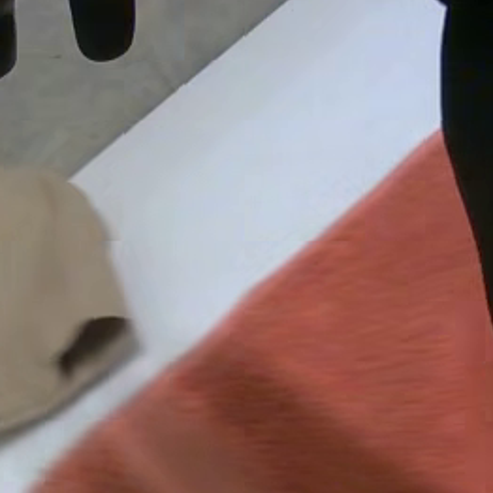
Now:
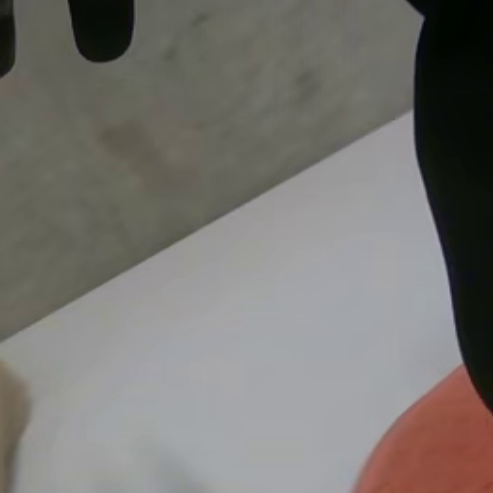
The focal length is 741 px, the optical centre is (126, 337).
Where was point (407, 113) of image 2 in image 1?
out of view
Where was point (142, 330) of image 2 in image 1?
[205, 138]
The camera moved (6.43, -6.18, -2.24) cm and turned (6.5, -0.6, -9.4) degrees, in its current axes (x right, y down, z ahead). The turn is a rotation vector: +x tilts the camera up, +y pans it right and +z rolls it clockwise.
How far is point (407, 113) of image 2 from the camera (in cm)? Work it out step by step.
In image 1: out of view, so can't triangulate
Estimated depth: about 72.2 cm
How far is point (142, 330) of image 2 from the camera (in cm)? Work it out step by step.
In image 1: (205, 138)
Lens distortion: small
With the camera's turn undone = (205, 138) rotated by (-6.5, 0.6, 9.4) degrees = (235, 241)
Parallax in x = 235 - 142 = 93 px
Pixels from centre = 235 - 126 = 109 px
Depth = (focal length * move right - pixels from centre * move ahead) / parallax = (741 * 6.43 - 109 * (-2.24)) / 93 = (4764.63 - (-244.16)) / 93 = 5008.79 / 93 = 53.9 cm
